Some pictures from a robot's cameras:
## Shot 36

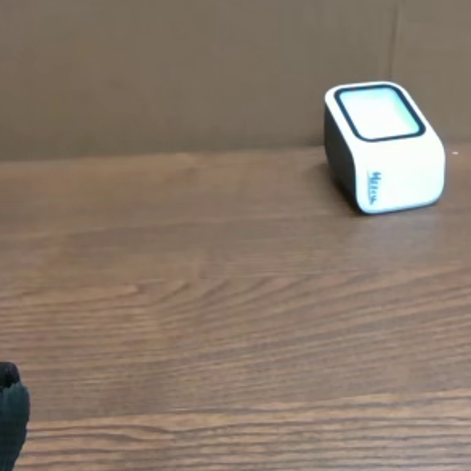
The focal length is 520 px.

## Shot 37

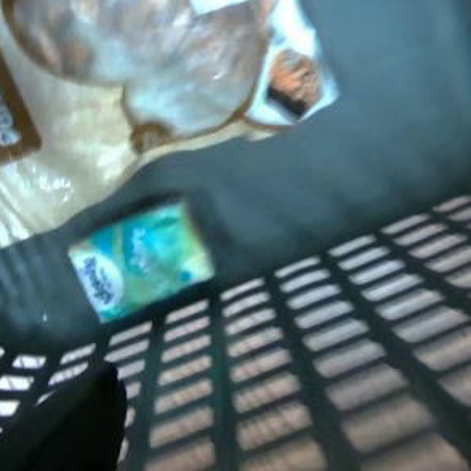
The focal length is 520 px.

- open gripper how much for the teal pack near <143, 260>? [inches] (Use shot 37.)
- Close to 2.9 inches.
